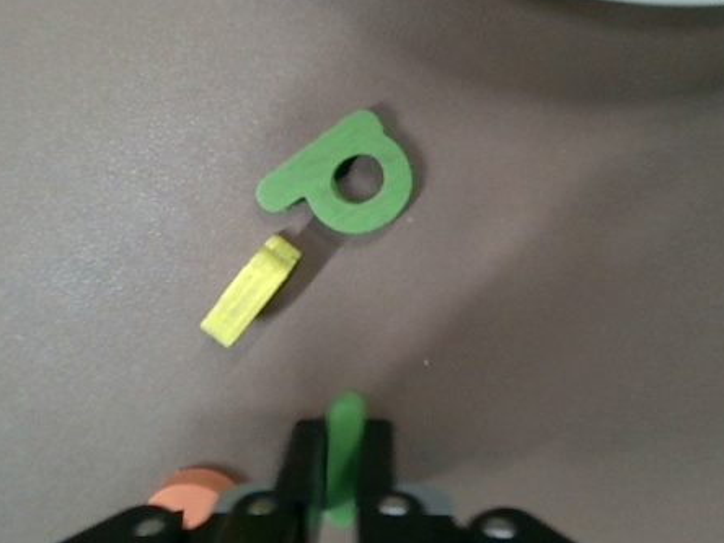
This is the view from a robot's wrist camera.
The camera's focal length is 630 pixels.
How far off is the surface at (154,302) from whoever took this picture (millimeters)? 154 millimeters
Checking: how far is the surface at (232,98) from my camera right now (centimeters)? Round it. 14 centimeters
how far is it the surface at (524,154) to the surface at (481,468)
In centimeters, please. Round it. 8 centimeters
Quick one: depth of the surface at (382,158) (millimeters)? 136 millimeters
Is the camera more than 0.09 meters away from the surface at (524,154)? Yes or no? yes
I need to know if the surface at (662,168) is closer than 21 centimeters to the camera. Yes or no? yes
